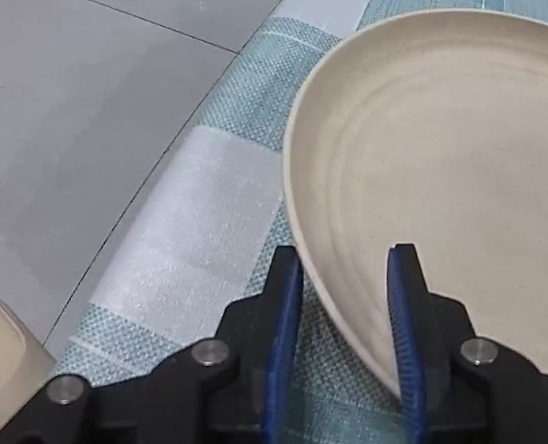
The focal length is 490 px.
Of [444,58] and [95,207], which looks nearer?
[444,58]

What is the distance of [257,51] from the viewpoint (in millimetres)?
198

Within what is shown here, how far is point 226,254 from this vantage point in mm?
153

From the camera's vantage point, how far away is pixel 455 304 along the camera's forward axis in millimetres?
94

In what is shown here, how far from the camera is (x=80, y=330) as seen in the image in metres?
0.14

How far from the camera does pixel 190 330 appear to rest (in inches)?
5.49

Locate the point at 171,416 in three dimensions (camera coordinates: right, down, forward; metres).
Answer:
(-0.016, 0.030, 0.069)

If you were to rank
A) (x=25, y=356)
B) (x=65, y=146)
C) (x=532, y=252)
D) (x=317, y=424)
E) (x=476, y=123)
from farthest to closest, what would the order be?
(x=65, y=146), (x=25, y=356), (x=476, y=123), (x=532, y=252), (x=317, y=424)

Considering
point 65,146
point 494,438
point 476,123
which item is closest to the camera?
point 494,438

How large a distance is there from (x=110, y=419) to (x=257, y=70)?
0.503ft

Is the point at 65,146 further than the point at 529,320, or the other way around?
the point at 65,146

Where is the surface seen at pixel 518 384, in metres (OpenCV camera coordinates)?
(0.038, 0.028, 0.069)

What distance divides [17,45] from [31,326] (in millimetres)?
551

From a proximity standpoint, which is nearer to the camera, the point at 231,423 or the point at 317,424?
the point at 231,423

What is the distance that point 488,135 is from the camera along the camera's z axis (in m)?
0.17

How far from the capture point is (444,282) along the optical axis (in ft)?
0.47

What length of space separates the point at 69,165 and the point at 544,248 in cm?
69.7

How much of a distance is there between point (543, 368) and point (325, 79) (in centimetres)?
12.0

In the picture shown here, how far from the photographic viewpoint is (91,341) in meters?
0.13

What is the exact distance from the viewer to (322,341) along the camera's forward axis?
141 mm

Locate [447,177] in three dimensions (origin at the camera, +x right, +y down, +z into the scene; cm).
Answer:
(6.1, -1.5, 16.3)

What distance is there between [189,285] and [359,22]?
148 millimetres

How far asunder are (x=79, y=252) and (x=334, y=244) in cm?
58.2
